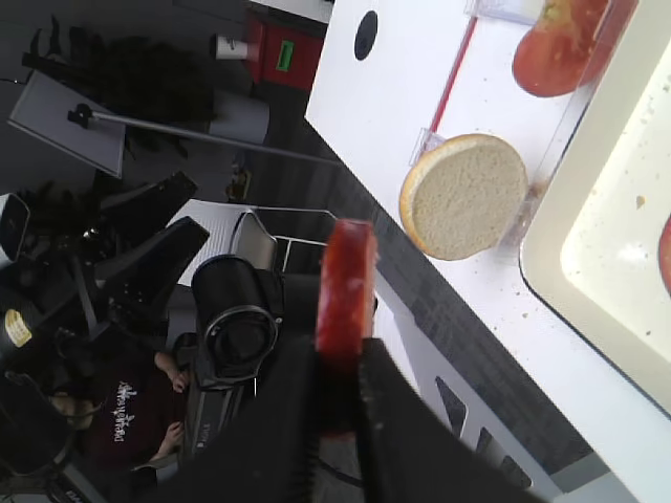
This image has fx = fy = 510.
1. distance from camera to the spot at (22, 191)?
approx. 333.5 centimetres
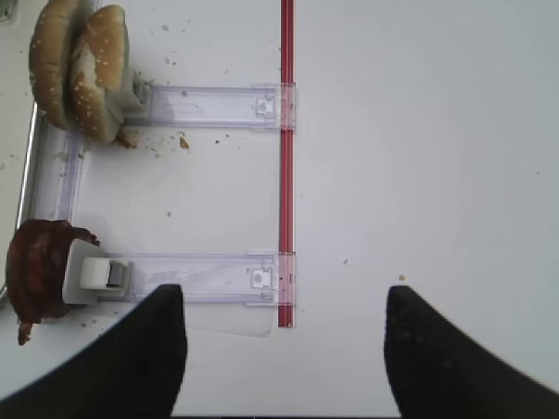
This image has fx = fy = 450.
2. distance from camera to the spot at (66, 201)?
approx. 34.1 centimetres
